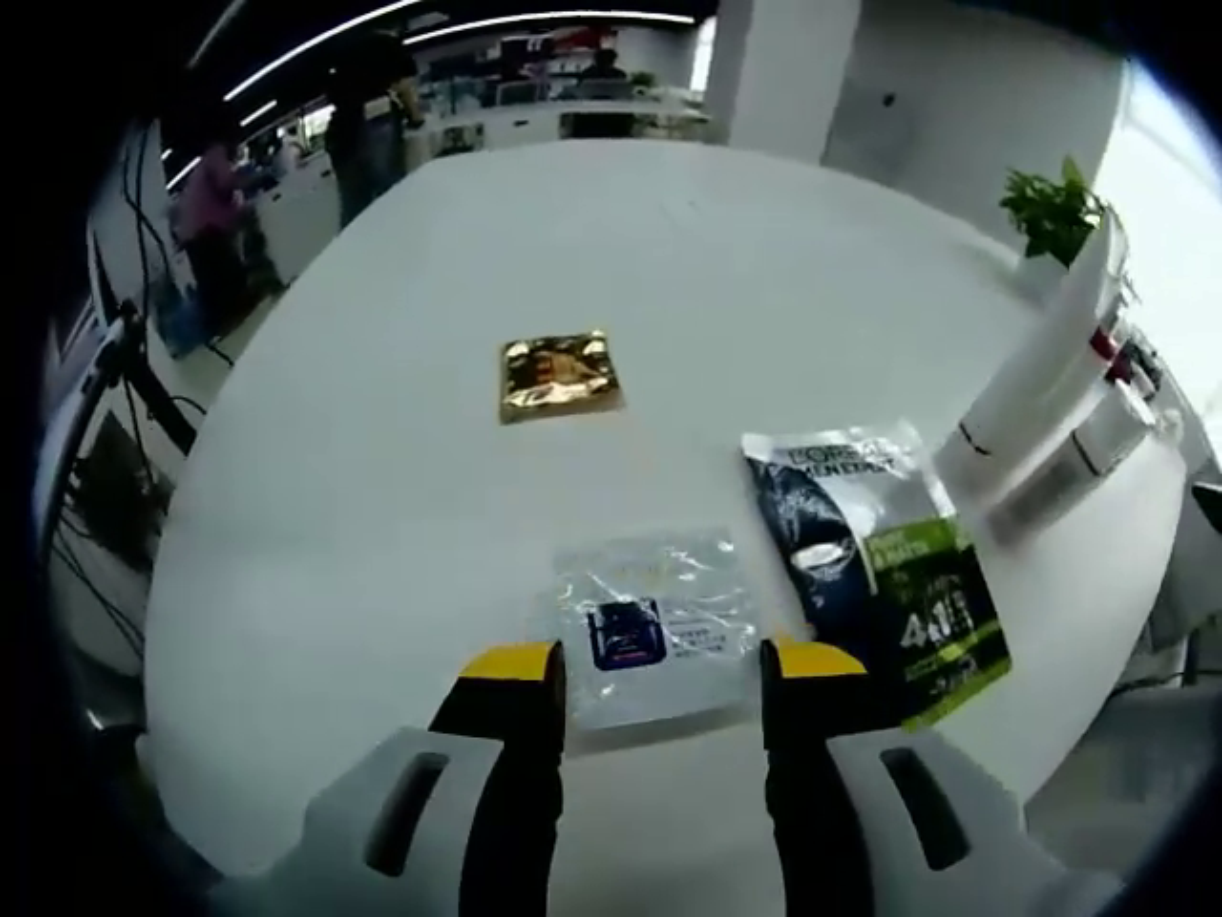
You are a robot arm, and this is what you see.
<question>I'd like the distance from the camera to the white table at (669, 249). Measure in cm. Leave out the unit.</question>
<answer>31.7</answer>
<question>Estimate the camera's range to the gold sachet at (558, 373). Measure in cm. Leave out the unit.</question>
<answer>21.4</answer>
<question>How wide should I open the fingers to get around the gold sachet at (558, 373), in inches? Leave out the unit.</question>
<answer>2.5</answer>
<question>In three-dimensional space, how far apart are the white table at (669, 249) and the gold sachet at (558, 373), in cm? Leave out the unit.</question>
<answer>18.7</answer>
